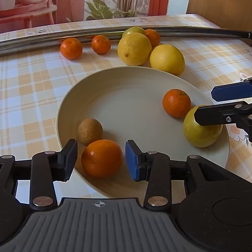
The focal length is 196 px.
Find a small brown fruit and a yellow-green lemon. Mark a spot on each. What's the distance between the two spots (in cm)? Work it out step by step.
Small brown fruit: at (90, 131), depth ≈ 18.8 cm
Yellow-green lemon: at (202, 130), depth ≈ 18.0 cm
Offset in the image plane ≈ 11.4 cm
Depth offset = 18.8 − 18.0 = 0.8 cm
Straight-line distance = √(offset in the image plane² + depth offset²) = √(11.4² + 0.8²) = 11.4 cm
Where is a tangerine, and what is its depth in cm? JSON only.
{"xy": [177, 103], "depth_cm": 22.2}
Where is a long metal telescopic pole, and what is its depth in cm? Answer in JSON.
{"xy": [52, 42], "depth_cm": 34.5}
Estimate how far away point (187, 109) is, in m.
0.22
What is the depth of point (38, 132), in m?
0.21
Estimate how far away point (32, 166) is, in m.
0.09
